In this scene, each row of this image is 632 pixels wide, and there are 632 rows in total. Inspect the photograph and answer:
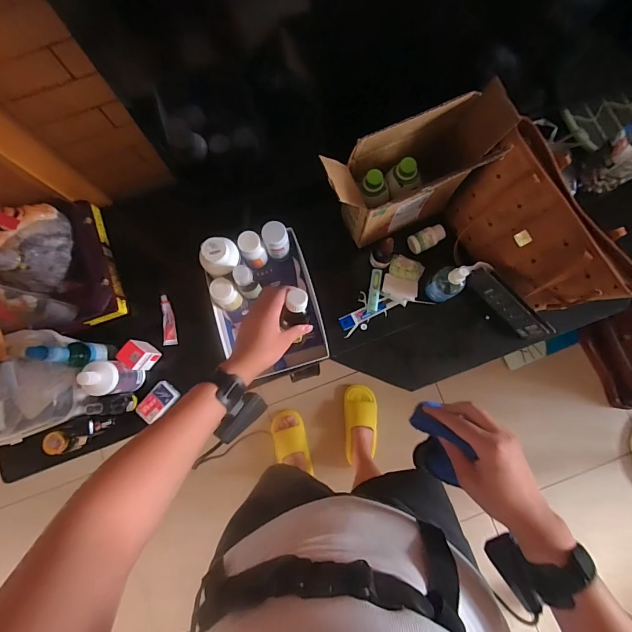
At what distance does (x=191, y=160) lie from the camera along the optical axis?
74.0 cm

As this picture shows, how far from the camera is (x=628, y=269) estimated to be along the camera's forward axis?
597 millimetres

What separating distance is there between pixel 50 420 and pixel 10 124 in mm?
503

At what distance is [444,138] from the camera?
66.3 centimetres

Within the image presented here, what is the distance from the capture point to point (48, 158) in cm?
70.2

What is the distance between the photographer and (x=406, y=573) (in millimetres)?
340

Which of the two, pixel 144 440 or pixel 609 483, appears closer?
pixel 144 440

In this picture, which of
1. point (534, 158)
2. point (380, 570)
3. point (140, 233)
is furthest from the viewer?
point (140, 233)

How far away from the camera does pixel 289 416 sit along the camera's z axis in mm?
1269

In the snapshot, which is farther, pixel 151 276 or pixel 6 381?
pixel 151 276

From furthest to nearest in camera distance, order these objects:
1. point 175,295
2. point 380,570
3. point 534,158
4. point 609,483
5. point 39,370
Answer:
point 609,483 → point 175,295 → point 39,370 → point 534,158 → point 380,570

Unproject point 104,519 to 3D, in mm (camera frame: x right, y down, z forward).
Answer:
(-165, 158, 295)

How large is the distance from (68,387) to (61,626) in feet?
1.838

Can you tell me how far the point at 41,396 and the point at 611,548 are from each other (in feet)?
5.830

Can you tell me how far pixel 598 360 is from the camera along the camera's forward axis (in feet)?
4.091

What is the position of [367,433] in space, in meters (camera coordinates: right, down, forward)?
(0.164, 0.371, 1.197)

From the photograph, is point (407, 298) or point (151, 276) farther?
point (151, 276)

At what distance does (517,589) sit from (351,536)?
0.187 m

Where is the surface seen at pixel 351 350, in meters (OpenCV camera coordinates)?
(0.074, 0.072, 0.791)

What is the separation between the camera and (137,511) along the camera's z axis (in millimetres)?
327

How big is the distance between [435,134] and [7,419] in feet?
3.007

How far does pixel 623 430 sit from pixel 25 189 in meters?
1.776

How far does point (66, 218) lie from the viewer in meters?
0.737
